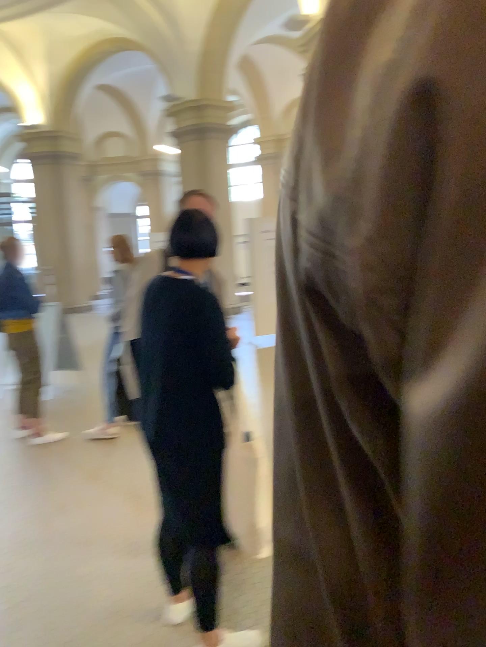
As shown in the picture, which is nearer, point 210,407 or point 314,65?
point 314,65

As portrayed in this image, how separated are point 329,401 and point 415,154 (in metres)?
0.09

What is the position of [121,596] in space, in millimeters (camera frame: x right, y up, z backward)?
(-531, -1194, -2342)

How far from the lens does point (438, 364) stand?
180 millimetres

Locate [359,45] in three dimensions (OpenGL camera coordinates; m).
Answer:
(0.04, 0.09, -0.17)

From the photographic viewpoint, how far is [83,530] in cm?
291

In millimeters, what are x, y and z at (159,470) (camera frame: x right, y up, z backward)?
(-303, -534, -1938)

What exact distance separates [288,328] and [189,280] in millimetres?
1613

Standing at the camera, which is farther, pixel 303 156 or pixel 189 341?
pixel 189 341

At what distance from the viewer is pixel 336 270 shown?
0.19 metres

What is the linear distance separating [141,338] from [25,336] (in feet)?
9.15

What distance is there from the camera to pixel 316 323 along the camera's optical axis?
19 cm

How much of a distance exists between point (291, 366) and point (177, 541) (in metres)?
1.92

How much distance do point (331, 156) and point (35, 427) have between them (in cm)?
467

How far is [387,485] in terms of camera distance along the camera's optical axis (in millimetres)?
186

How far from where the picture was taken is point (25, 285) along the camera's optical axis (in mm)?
4324

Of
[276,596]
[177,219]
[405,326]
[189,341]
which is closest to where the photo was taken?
[405,326]

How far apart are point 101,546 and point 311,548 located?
9.18 ft

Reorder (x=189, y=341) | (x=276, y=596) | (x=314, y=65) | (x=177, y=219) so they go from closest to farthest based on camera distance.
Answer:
(x=314, y=65)
(x=276, y=596)
(x=189, y=341)
(x=177, y=219)

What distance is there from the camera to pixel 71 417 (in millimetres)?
4969

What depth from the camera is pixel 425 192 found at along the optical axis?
0.17 m

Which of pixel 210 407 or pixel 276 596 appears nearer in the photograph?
pixel 276 596

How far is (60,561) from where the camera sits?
2.63 meters
